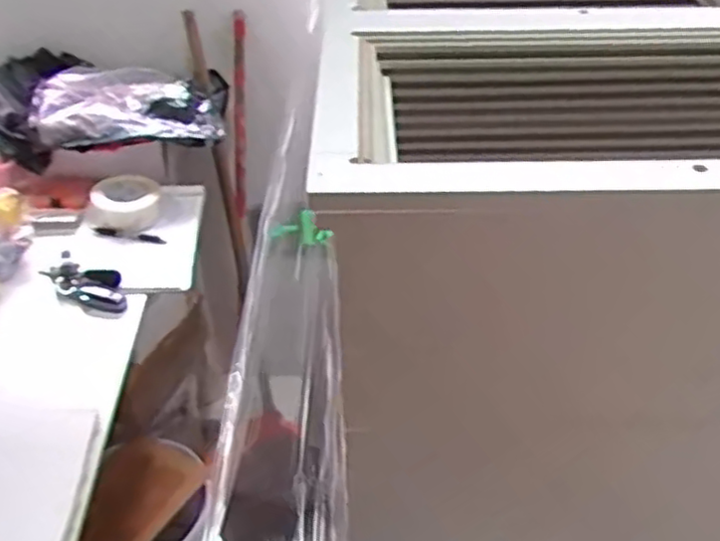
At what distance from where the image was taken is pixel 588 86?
61.7 cm

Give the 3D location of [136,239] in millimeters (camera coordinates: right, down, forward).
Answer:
(-420, -59, 1368)

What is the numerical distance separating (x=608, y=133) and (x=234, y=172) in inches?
39.66

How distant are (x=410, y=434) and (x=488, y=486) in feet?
0.314

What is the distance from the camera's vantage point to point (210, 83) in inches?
59.13

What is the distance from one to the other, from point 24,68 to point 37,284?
0.534 metres

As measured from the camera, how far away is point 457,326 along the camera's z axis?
61.5 centimetres

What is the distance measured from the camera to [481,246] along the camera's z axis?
0.557 m

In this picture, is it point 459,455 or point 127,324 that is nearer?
point 459,455

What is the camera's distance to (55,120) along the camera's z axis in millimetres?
1405

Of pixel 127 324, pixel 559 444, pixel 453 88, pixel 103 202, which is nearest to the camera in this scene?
pixel 453 88

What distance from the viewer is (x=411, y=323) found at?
608mm

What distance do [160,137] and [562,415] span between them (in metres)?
1.007

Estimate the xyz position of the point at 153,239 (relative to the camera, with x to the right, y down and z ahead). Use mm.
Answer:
(-387, -59, 1364)

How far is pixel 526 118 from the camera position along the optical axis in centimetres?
62.2

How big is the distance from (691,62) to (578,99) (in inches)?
3.69

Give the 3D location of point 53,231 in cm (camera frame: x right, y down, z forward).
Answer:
(-58.1, -7.4, 137.7)

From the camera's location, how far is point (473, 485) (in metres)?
0.693

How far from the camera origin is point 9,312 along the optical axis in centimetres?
125.6

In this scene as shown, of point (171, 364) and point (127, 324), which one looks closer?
point (127, 324)

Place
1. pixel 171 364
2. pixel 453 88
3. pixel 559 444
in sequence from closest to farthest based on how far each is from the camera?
pixel 453 88
pixel 559 444
pixel 171 364

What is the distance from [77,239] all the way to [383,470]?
90.2 centimetres
